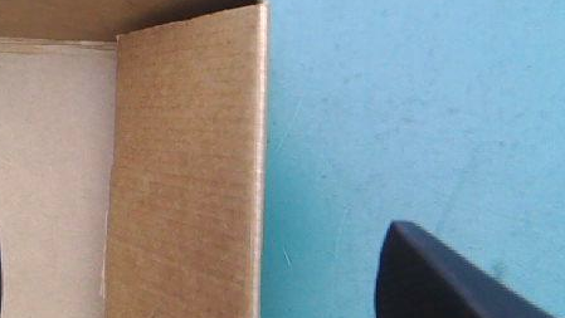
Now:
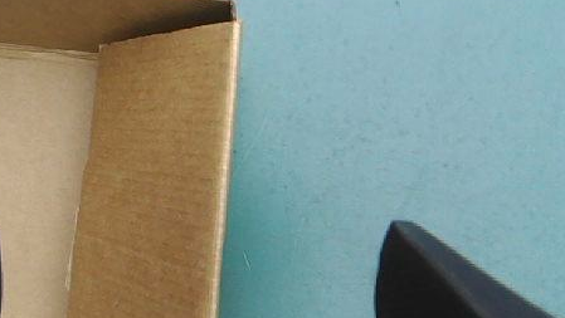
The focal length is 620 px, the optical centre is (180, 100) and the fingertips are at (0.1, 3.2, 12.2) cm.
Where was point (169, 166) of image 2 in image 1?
[198, 169]
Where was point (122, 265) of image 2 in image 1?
[156, 274]
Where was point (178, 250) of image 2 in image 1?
[213, 261]
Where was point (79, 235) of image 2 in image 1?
[111, 241]
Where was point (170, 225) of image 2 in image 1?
[203, 233]
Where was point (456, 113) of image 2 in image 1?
[512, 86]
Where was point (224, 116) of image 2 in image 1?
[255, 113]
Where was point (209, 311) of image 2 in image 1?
out of view
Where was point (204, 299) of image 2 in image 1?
[244, 314]
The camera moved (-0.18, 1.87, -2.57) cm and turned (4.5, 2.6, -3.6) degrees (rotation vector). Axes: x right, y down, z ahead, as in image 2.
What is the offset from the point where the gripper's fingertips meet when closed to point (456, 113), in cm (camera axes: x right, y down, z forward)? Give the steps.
Same point in image 1: (512, 86)
Lens distortion: small
With the camera's turn undone = (512, 86) rotated by (-4.5, -2.6, 3.6) degrees = (476, 154)
Shift in y = 154 - 113 = 41 px
Pixels from centre = 154 - 100 = 54 px
Depth = (focal length · move down - pixels from centre · move ahead) / shift = (620 · 1.87 - 54 · (-2.57)) / 41 = (1159.4 - (-138.78)) / 41 = 1298.18 / 41 = 31.7 cm
Right of the camera ≈ 13.9 cm
Down from the camera ≈ 0.7 cm
From the fingertips = (right, down, depth) - fingertips = (13.9, 0.7, 31.7) - (0.1, 3.2, 12.2) = (13.8, -2.5, 19.5) cm
Between the fingers? no
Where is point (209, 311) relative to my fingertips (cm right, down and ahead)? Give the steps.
Same point in image 1: out of view, so can't triangulate
Depth by eye ≈ 21.5 cm
Right of the camera = (x - centre x) · depth / focal length = (209 - 180) · 21.5 / 620 = 1.0 cm
Down from the camera = (y - centre y) · depth / focal length = (311 - 100) · 21.5 / 620 = 7.3 cm
From the fingertips = (right, down, depth) - fingertips = (1.0, 7.3, 21.5) - (0.1, 3.2, 12.2) = (0.9, 4.1, 9.3) cm
Between the fingers? no
